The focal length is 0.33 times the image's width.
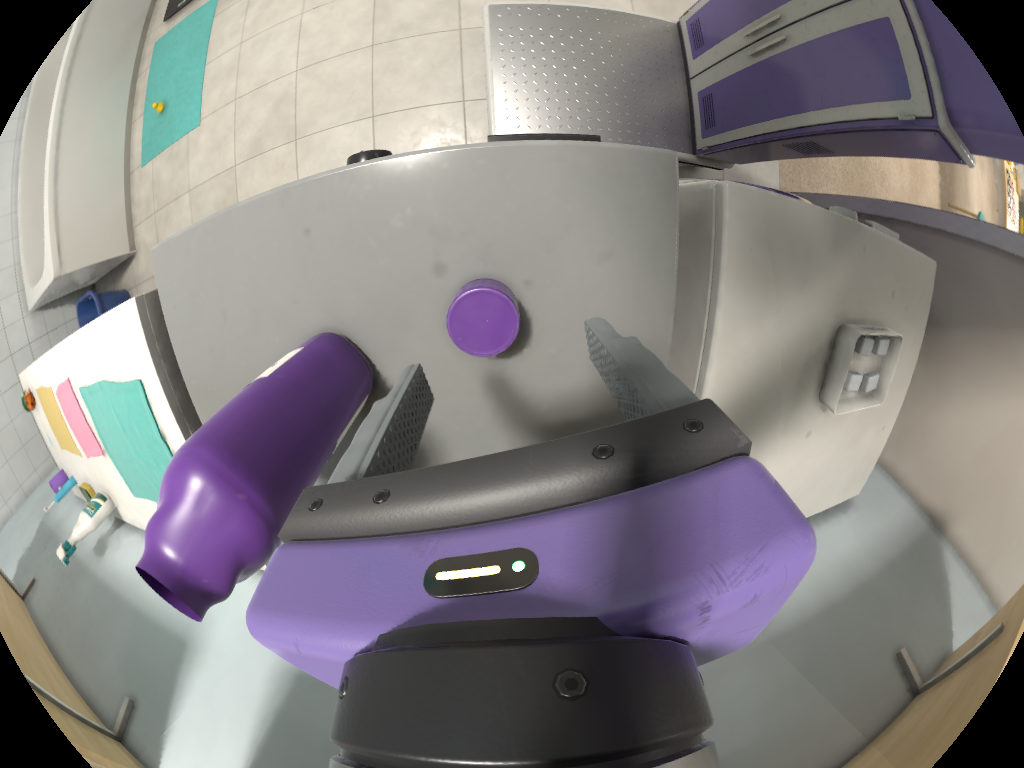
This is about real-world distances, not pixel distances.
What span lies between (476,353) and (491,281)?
0.060 metres

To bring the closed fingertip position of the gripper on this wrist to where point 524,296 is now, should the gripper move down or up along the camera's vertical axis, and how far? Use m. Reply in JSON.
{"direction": "up", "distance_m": 0.063}

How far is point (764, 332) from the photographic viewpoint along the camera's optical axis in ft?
1.004

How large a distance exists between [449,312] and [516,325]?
52mm

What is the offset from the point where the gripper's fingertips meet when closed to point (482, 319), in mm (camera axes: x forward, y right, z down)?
(70, -19, -36)

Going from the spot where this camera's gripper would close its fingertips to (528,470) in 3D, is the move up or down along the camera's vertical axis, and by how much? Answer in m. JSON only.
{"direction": "down", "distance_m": 0.030}

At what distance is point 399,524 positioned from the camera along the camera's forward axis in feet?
0.207

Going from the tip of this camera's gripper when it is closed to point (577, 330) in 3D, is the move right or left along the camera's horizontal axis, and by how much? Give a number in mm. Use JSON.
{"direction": "right", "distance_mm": 62}

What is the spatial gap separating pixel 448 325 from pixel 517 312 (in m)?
0.053

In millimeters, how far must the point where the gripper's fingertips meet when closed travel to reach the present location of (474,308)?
83

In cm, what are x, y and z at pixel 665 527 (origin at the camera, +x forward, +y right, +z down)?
(4.7, 2.4, 2.2)

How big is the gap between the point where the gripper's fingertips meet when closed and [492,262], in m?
0.126

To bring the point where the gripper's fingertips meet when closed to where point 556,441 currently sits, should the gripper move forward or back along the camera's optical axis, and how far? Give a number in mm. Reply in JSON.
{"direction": "back", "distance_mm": 110}

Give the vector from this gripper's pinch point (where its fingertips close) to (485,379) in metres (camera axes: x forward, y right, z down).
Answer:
(0.137, -0.022, 0.008)

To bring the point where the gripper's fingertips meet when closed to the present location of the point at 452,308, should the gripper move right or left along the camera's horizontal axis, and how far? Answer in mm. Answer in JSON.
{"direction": "left", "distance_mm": 41}

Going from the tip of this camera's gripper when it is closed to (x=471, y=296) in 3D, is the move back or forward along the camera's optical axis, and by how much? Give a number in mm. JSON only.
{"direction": "forward", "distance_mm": 62}

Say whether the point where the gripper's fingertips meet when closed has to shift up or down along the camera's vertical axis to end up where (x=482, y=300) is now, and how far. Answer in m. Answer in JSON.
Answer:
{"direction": "up", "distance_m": 0.050}

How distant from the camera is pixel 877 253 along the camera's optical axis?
252 mm

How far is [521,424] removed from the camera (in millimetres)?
346

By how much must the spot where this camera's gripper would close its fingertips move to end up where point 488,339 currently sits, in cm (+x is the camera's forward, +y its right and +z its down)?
(7.8, -1.5, -2.2)
